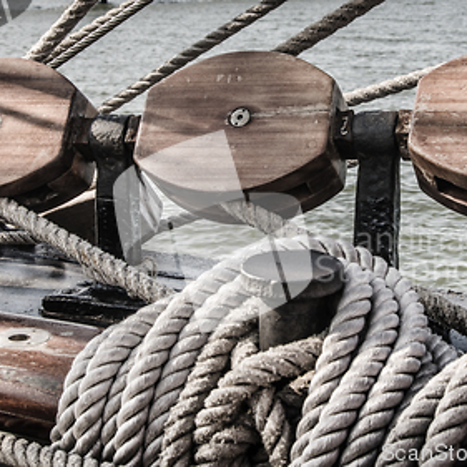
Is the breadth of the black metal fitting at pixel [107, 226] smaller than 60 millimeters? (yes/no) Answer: Yes
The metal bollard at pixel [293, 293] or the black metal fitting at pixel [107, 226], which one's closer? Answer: The metal bollard
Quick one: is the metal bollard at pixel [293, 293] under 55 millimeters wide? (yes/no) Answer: No
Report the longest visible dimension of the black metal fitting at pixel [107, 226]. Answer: 218 millimeters
